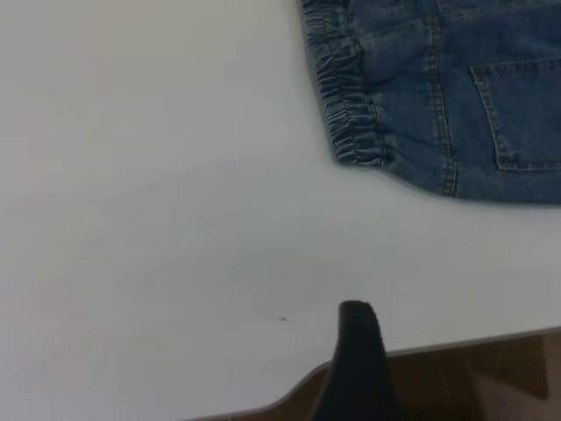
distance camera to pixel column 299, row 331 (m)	0.396
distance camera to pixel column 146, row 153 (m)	0.481
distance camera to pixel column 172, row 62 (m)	0.523
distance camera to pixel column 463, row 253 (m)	0.426
